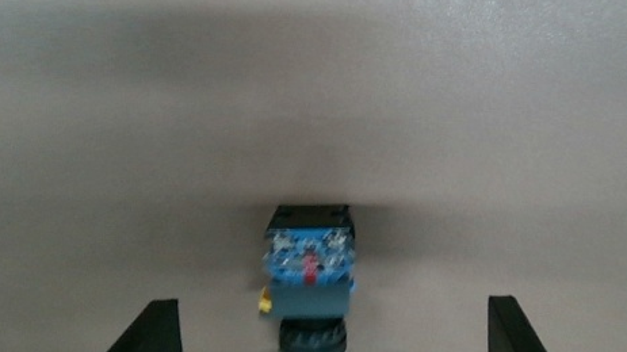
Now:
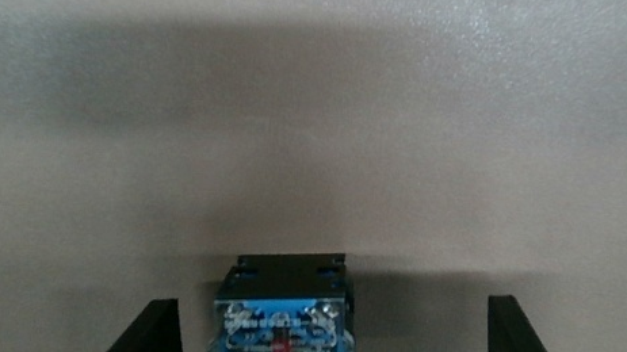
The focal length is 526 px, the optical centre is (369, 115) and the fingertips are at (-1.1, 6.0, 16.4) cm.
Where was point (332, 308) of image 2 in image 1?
[342, 234]
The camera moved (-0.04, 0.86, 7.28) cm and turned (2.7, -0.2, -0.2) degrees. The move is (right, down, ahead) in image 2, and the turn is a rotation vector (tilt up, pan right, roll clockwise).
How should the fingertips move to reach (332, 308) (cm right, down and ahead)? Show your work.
In image 1: (342, 234)
Lens distortion: small
With the camera's turn undone = (342, 234) rotated by (-2.7, 0.2, 0.2) degrees = (343, 260)
Parallax in y = 260 − 308 = -48 px
Pixels from centre = 260 − 115 = 145 px
Depth = (focal length × move down − pixels from centre × move ahead) / parallax = (526 × 0.86 − 145 × 7.28) / (-48) = (452.36 − 1055.6) / (-48) = -603.24 / (-48) = 12.6 cm
Right of the camera = (x − centre x) × depth / focal length = (332 − 369) × 12.6 / 526 = -0.9 cm
Down from the camera = (y − centre y) × depth / focal length = (308 − 115) × 12.6 / 526 = 4.6 cm
Offset = (right, down, depth) − fingertips = (-0.9, 4.6, 12.6) − (-1.1, 6.0, 16.4) = (0.2, -1.4, -3.8) cm
If I closed now, would that point be between the fingertips? maybe
